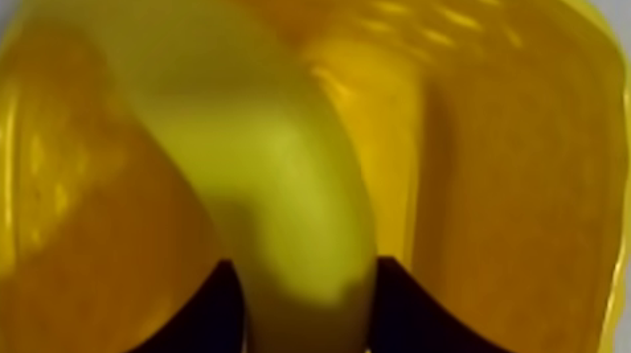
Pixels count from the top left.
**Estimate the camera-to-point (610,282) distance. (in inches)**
9.5 inches.

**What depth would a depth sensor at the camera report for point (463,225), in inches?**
8.7 inches.

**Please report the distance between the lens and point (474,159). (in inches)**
8.7 inches.

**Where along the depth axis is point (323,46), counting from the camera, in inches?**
8.8 inches.

